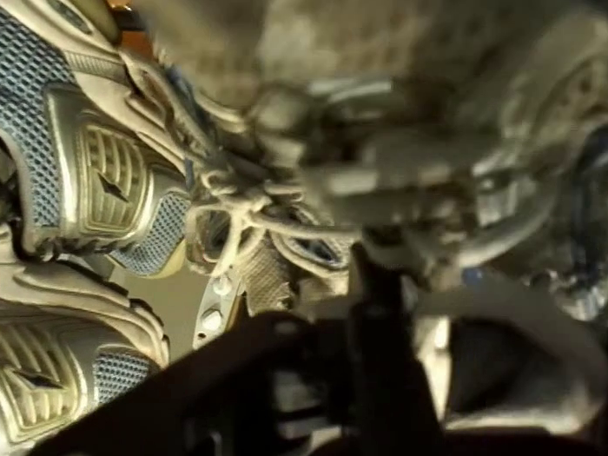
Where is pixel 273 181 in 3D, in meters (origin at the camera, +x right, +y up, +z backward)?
(-0.012, 0.018, -0.244)

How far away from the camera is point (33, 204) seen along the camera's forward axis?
272mm

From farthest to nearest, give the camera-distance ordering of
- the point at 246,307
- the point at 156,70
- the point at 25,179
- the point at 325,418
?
the point at 246,307 → the point at 25,179 → the point at 156,70 → the point at 325,418

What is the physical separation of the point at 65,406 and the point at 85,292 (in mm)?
55

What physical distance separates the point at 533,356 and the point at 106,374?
0.250 metres

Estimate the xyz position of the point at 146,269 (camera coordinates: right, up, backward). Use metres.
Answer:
(-0.103, -0.027, -0.408)

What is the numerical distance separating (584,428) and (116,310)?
26.8cm

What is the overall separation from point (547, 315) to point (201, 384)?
2.56 inches

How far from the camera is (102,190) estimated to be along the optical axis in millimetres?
312

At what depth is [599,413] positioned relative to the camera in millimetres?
95

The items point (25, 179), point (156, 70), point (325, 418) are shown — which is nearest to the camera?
point (325, 418)

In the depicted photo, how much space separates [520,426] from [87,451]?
61 mm

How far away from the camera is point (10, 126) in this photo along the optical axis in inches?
9.79

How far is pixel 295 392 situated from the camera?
12.3cm

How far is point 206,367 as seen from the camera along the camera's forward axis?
0.107m

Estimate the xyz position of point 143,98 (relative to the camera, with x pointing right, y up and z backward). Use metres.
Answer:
(-0.083, 0.067, -0.321)

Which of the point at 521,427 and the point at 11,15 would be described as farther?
the point at 11,15

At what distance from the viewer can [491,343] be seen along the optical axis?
0.378 feet

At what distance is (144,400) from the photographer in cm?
9.8

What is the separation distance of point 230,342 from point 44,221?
7.83 inches

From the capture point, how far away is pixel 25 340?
0.264 meters

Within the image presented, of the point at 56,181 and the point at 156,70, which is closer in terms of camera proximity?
the point at 156,70
